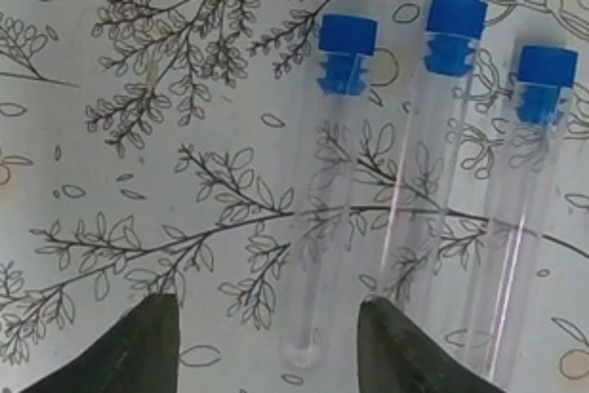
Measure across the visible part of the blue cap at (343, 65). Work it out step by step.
Physical size ≈ 1.7 cm
Opposite edges: (340, 93), (349, 16)
Size in the image = √((349 − 340)² + (93 − 16)²) = 78 px
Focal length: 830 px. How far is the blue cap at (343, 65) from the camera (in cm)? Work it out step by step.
Depth = focal length × physical size ÷ size in the image = 830 × 1.7 ÷ 78 = 18.1 cm
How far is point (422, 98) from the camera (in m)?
0.195
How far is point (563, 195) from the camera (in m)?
0.200
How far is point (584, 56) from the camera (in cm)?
19.5
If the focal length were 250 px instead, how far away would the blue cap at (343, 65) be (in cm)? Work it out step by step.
Depth = focal length × physical size ÷ size in the image = 250 × 1.7 ÷ 78 = 5.4 cm
